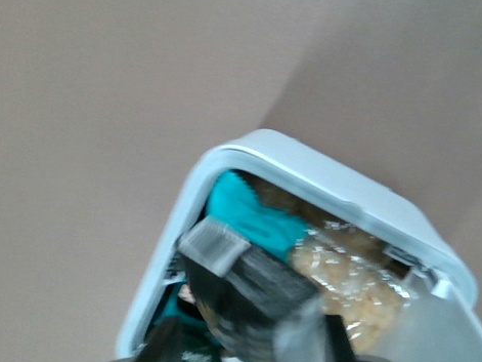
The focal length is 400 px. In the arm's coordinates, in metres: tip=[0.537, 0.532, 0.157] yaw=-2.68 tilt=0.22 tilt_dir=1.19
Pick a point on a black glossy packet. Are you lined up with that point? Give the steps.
Black glossy packet: at (255, 290)
Spot straight below the gripper: (251, 332)
Offset right in the image ≈ 0.003 m
Offset up in the image ≈ 0.021 m
Image right, in the arm's axes = (cos(yaw), sin(yaw)) = (cos(-2.68), sin(-2.68)) = (-0.895, -0.445)
Image up, in the arm's axes = (-sin(yaw), cos(yaw)) = (0.445, -0.895)
Move = offset right × image right + offset up × image up = 0.003 × (-0.895, -0.445) + 0.021 × (0.445, -0.895) = (0.007, -0.020) m
Goal = tip + move = (0.537, 0.532) + (0.007, -0.020) = (0.544, 0.512) m
Length of the move = √(0.007² + (-0.020)²) = 0.021 m
Lined up (within 0.02 m)? 0.021 ≥ 0.02, so no
